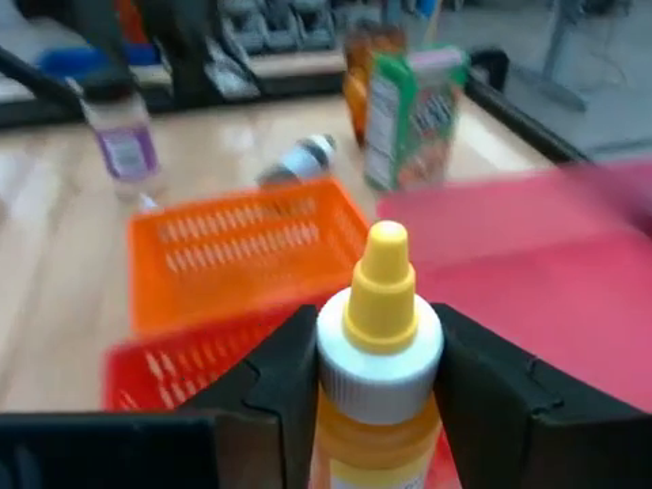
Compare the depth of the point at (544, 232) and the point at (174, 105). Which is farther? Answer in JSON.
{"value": "point at (174, 105)"}
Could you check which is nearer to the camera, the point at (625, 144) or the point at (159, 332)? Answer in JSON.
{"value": "point at (159, 332)"}
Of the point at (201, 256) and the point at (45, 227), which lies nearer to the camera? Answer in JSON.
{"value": "point at (201, 256)"}
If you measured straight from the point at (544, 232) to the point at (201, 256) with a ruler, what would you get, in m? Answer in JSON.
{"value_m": 0.271}
